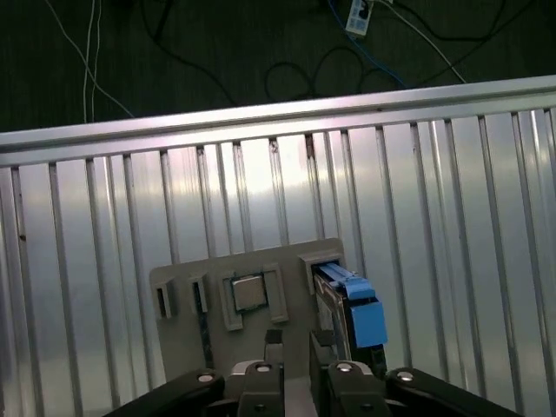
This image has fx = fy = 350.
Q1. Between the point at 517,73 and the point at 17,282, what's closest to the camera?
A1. The point at 17,282.

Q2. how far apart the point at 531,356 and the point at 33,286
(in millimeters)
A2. 555 millimetres.

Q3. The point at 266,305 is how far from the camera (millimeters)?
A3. 364 millimetres.

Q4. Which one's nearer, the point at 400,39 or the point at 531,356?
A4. The point at 531,356.

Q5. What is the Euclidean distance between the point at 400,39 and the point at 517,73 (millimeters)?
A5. 467 millimetres.

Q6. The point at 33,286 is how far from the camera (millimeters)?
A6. 365 millimetres.

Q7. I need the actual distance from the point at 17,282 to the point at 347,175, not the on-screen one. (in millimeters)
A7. 376 millimetres.

